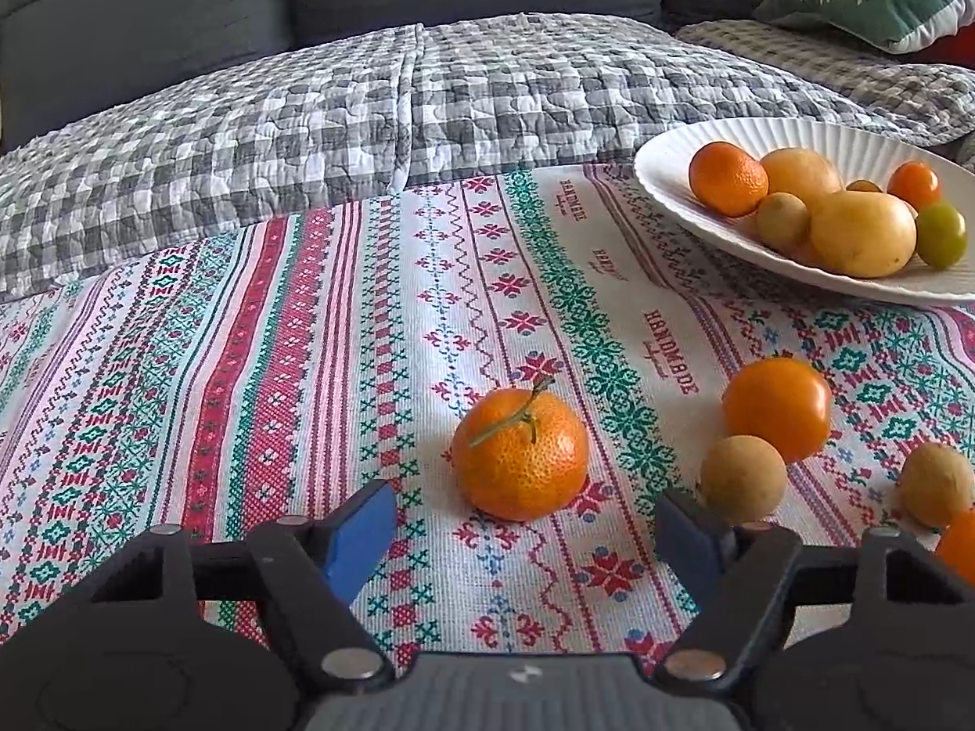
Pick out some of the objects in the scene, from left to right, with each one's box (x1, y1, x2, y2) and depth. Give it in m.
orange tomato: [451, 376, 588, 521], 0.149 m
orange tomato: [689, 142, 768, 218], 0.242 m
yellow potato: [700, 435, 788, 524], 0.148 m
orange tomato: [722, 357, 833, 464], 0.163 m
yellow potato: [755, 193, 809, 255], 0.236 m
yellow potato: [761, 148, 843, 208], 0.246 m
yellow potato: [810, 191, 916, 279], 0.214 m
orange tomato: [887, 161, 941, 212], 0.239 m
green tomato: [916, 202, 968, 270], 0.208 m

